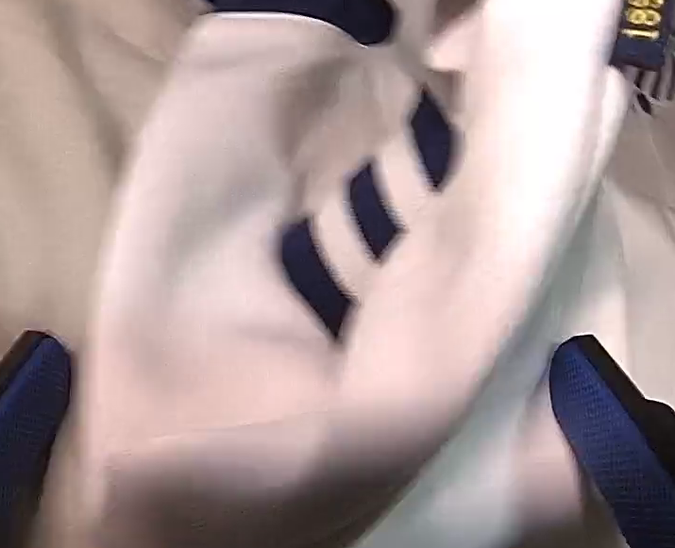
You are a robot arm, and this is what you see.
Query: please estimate depth for the spot at [230, 292]
(Unit: millimeters)
Result: 113
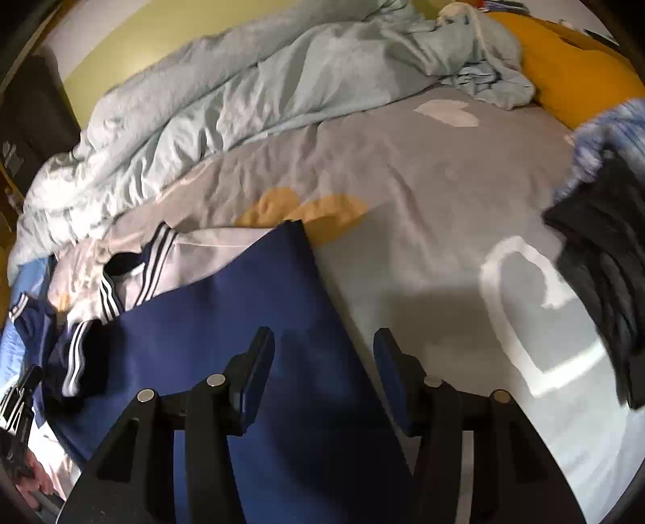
Query: please estimate depth for the spot at [209, 337]
(Unit: millimeters)
Result: 163
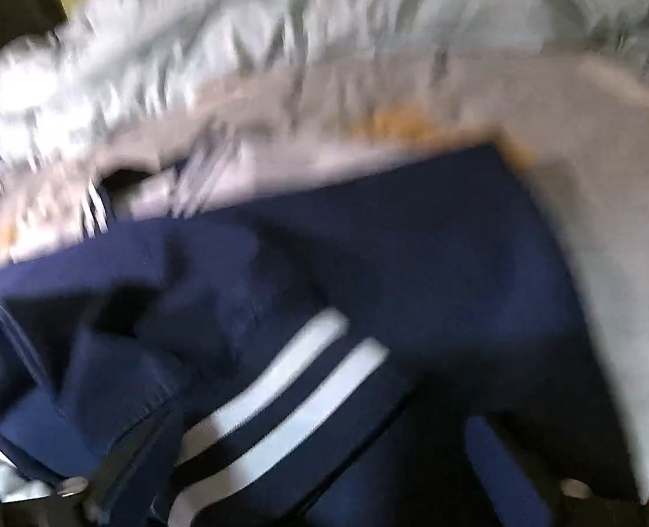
Query: please estimate depth for the spot at [451, 181]
(Unit: millimeters)
Result: 169
